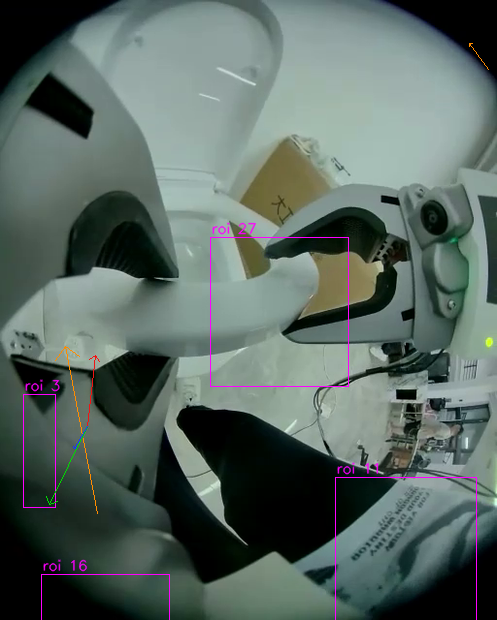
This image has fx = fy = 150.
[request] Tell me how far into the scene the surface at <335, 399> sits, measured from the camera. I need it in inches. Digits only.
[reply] 42.8
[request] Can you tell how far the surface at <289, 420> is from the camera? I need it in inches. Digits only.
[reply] 32.8
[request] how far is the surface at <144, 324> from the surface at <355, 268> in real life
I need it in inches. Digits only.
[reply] 24.3
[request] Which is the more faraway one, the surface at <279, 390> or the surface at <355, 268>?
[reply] surface at <279, 390>
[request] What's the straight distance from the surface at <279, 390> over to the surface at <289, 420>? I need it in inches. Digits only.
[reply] 9.2
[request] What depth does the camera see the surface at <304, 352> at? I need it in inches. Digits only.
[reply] 40.6
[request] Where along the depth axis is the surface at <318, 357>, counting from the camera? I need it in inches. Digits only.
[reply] 43.3
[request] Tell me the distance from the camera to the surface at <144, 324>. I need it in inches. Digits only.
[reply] 3.3
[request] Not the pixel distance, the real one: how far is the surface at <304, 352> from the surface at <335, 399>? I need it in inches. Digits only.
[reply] 23.7
